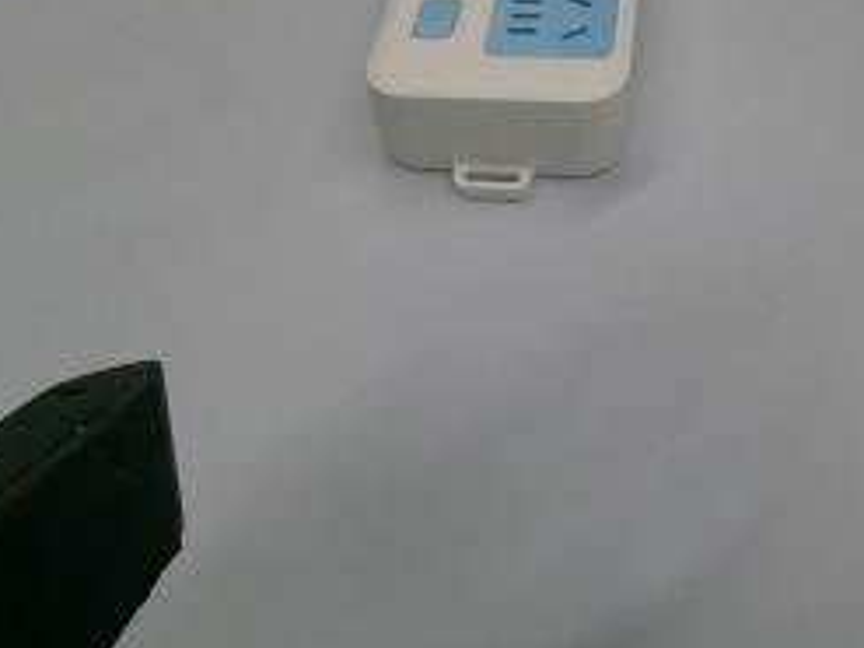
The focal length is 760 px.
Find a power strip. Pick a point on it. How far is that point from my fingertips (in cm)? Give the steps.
Where the fingertips would meet: pixel (562, 422), depth ≈ 11.2 cm
Power strip: pixel (501, 61), depth ≈ 20.0 cm
Forward = object depth - fingertip depth = 20.0 - 11.2 = 8.8 cm
Right of the fingertips ≈ -0.7 cm
Down from the fingertips ≈ -9.0 cm
Distance = √(forward² + right² + down²) = √(8.8² + (-0.7)² + (-9.0)²) = 12.6 cm
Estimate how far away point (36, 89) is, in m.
0.258
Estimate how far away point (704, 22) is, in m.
0.243
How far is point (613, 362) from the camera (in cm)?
18.4
